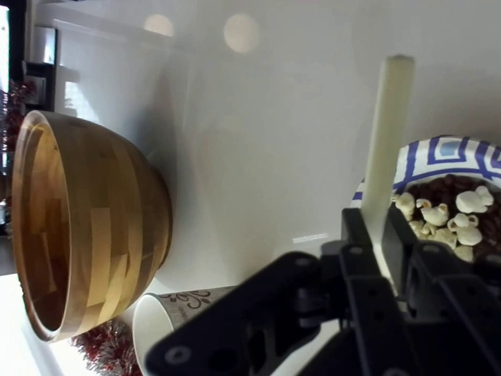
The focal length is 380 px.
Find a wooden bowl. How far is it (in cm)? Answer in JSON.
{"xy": [92, 221], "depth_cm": 41.1}
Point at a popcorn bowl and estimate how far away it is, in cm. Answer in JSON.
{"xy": [442, 155], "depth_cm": 24.8}
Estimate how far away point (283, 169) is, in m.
0.39
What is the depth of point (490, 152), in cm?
22.4
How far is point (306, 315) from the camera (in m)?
0.12
